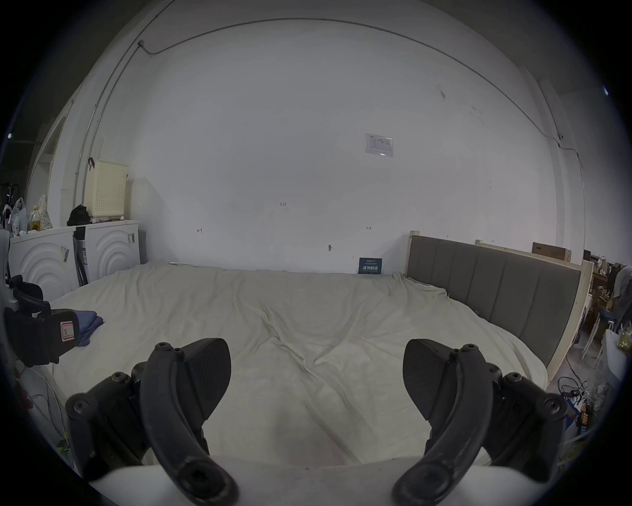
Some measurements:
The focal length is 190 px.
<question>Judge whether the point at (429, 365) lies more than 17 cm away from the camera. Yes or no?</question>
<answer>no</answer>
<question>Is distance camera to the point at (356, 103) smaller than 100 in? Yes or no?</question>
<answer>yes</answer>
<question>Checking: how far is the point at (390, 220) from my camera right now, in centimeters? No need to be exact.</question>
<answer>about 130 cm</answer>
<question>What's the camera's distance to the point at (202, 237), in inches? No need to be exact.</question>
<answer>about 49 in</answer>
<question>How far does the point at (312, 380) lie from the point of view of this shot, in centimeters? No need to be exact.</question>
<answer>about 36 cm</answer>
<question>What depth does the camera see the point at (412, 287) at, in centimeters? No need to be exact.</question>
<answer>about 93 cm</answer>
